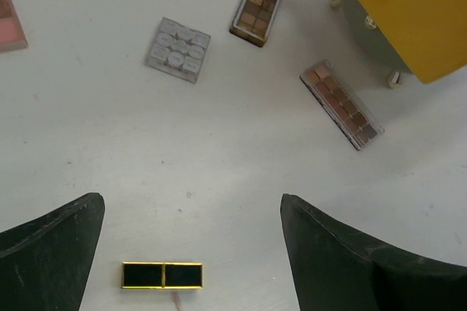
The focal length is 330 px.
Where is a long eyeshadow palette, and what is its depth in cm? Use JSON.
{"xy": [341, 105], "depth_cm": 44.3}
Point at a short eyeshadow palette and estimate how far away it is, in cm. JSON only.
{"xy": [258, 7], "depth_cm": 46.1}
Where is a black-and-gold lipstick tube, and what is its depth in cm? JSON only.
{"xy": [162, 275], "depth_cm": 29.8}
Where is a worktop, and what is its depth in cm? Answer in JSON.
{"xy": [218, 145], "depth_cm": 37.9}
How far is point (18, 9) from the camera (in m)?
0.370
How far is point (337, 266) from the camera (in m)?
0.087
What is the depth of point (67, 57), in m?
0.366
